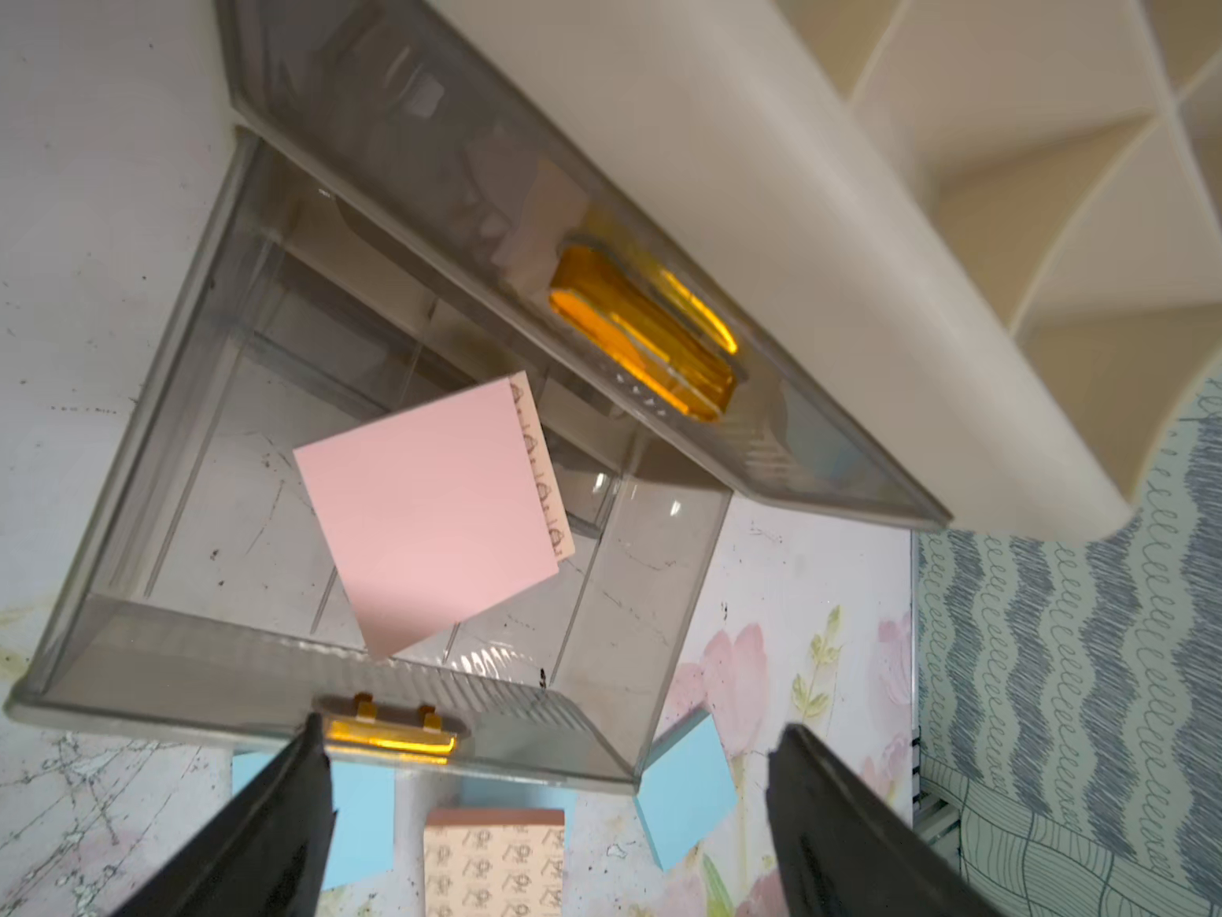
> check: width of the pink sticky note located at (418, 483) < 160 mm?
yes
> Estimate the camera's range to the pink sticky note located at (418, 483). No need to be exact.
It's roughly 0.19 m from the lens.
